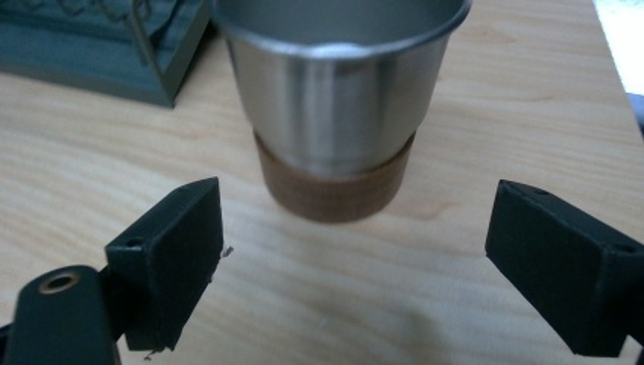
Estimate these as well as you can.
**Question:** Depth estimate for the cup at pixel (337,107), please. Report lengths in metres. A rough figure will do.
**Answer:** The cup at pixel (337,107) sits about 0.09 metres away.

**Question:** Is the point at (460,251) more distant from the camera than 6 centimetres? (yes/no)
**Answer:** Yes.

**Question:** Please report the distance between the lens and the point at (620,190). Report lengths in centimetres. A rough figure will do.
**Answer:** Looks like 15 centimetres.

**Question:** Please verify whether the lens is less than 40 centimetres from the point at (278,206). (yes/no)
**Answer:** Yes.

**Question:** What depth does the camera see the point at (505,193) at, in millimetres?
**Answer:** It's 83 millimetres away.

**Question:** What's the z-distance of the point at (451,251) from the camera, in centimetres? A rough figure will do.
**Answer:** It's about 14 centimetres away.

